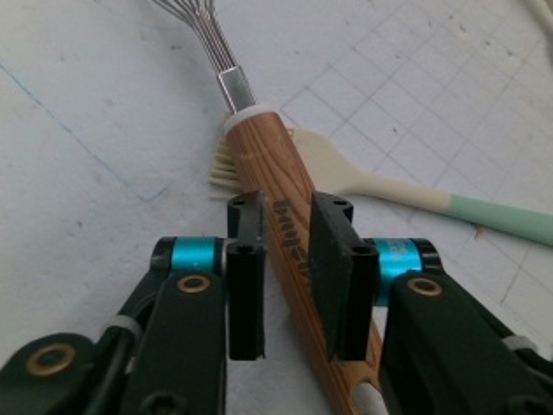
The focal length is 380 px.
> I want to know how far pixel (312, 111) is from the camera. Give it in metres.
0.169 meters.
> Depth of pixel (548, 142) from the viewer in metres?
0.199 meters.
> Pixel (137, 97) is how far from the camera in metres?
0.150 meters.
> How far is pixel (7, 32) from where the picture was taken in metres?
0.147 meters.
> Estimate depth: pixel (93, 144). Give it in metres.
0.137 meters.
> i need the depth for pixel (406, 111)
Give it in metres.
0.184 meters.
